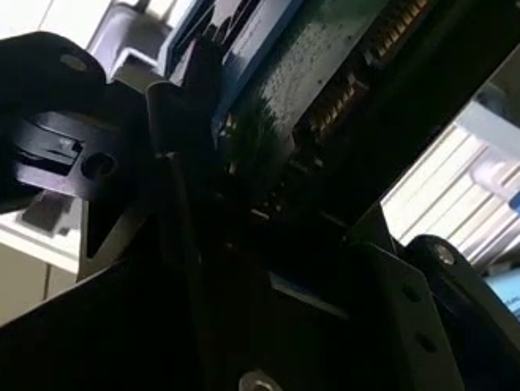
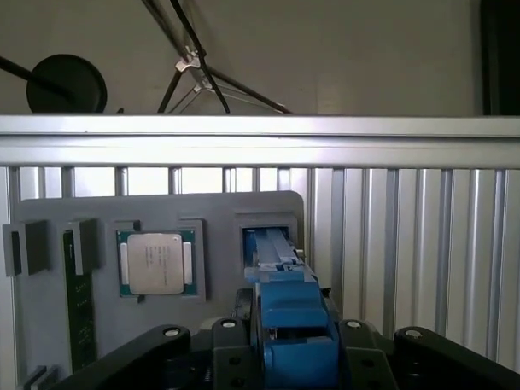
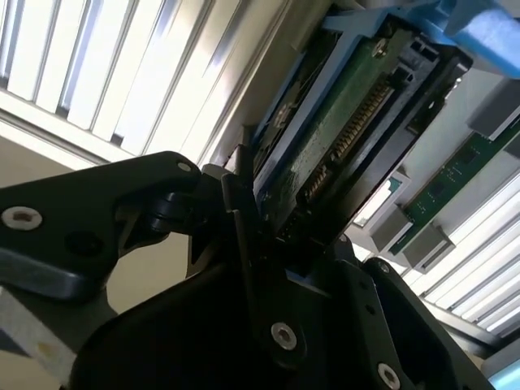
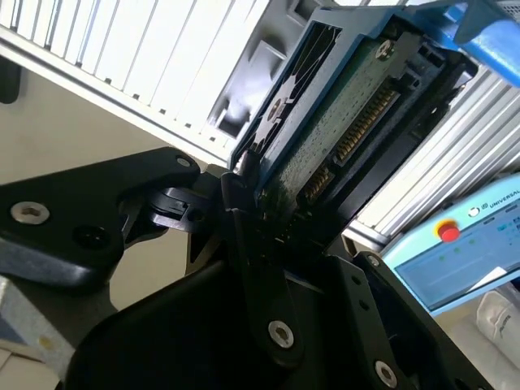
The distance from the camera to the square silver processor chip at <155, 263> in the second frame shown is 23 cm.
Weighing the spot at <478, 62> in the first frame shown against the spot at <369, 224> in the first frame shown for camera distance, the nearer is the spot at <478, 62> in the first frame shown.
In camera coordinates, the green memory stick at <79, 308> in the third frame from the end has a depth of 22 cm.
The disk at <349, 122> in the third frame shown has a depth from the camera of 10 cm.
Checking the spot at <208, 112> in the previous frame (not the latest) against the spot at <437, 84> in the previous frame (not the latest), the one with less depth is the spot at <437, 84> in the previous frame (not the latest).
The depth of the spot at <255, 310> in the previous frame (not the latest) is 7 cm.
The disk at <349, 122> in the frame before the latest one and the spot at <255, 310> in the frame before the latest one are 6 cm apart.
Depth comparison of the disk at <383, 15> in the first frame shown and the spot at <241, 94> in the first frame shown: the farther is the spot at <241, 94> in the first frame shown.
